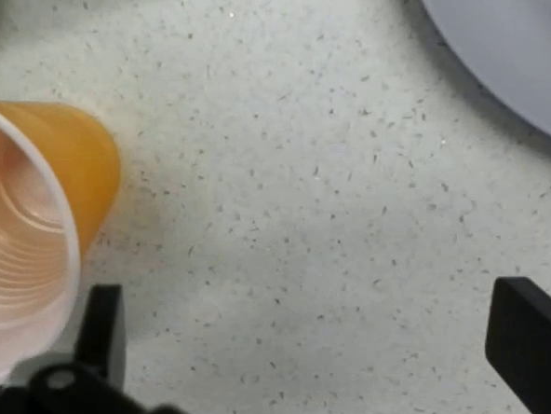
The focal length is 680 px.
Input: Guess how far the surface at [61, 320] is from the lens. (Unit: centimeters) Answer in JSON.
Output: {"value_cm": 19}
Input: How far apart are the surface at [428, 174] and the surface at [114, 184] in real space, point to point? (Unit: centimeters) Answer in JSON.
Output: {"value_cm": 13}
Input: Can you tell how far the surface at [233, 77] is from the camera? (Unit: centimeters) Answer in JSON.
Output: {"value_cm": 29}
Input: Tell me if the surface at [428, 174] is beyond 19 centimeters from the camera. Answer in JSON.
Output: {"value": true}
